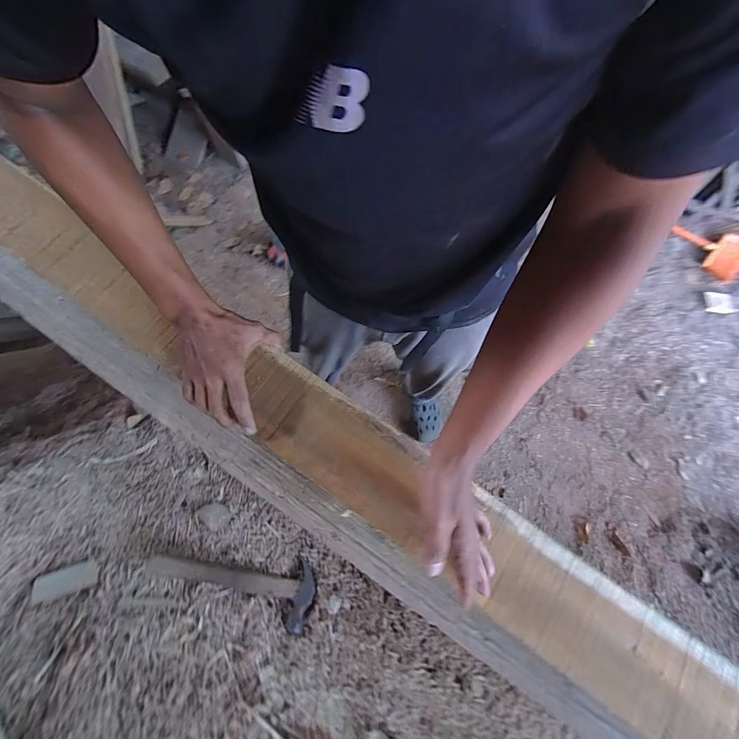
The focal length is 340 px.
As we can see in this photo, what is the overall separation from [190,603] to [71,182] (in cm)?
59.5

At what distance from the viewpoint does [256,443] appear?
20.03 inches

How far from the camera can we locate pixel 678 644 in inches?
15.75

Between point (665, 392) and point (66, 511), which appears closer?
point (66, 511)

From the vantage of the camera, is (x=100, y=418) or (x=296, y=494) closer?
(x=296, y=494)

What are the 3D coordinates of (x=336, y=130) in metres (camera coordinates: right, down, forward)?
(-0.018, -0.127, 0.181)

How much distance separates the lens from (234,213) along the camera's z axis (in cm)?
162.2

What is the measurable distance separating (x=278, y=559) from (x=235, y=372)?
0.348 m

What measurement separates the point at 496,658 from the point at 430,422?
0.838 meters

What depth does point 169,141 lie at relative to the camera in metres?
1.606

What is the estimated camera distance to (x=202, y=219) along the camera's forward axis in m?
1.594

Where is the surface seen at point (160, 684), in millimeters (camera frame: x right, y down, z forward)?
(-296, 446, 483)

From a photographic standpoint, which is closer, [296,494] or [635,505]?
[296,494]

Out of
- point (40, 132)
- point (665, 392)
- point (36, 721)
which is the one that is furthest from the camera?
point (665, 392)

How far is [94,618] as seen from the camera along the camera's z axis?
511 millimetres

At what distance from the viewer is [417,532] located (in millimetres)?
415

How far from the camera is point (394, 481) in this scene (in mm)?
441

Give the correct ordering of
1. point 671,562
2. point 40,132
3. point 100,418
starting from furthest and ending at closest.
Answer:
point 671,562, point 100,418, point 40,132

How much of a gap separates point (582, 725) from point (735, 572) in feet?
3.751

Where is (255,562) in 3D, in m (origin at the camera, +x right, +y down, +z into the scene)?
(-0.190, 0.323, 0.569)

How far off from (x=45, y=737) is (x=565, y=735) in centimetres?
68.1

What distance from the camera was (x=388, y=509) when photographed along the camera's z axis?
426 millimetres

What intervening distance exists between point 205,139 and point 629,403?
7.391ft
